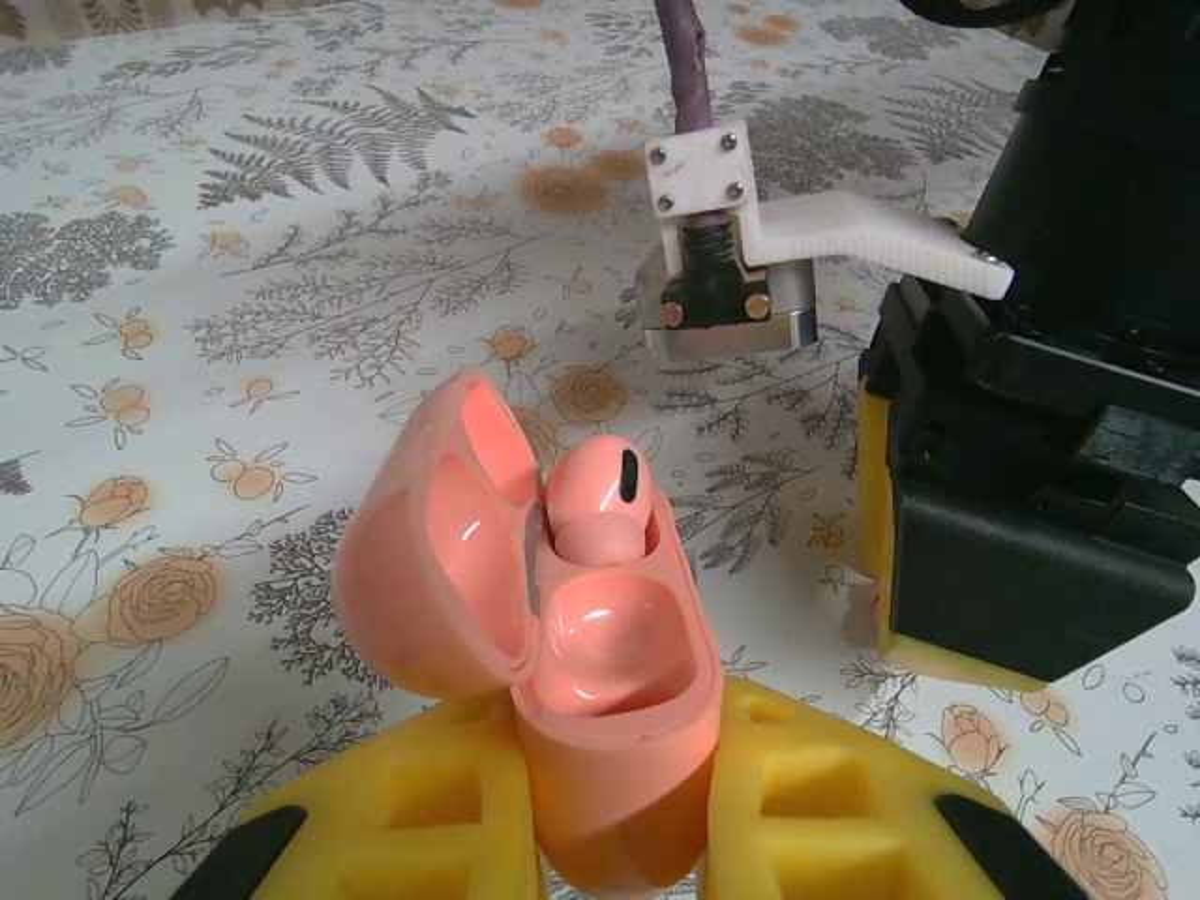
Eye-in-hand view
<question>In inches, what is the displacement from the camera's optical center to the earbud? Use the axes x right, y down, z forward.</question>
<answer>[0.0, 0.2, 3.8]</answer>
